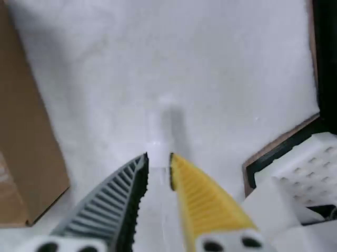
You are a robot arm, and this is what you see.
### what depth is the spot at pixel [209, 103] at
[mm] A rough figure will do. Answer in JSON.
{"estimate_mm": 186}

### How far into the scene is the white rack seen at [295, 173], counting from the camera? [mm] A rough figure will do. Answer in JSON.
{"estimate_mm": 192}

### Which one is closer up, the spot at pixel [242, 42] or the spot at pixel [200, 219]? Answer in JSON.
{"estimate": "spot at pixel [200, 219]"}

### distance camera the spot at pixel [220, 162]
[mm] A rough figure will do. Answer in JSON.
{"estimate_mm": 199}

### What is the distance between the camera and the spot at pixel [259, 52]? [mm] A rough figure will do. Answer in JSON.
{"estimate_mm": 168}

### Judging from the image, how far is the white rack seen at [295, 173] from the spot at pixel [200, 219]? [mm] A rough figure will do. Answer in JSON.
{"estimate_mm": 137}

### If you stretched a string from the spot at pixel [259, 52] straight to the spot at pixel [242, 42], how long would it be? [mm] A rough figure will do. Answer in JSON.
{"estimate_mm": 14}

